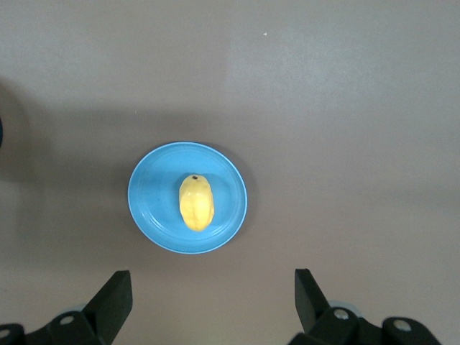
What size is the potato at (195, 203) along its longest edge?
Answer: I make the potato at (195, 203) about 3.4 in.
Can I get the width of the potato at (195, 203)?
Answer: Around 2.0 in, I'd say.
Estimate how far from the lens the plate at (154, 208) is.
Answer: Its depth is about 18.9 in.
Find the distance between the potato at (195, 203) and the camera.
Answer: Estimated at 16.1 in.
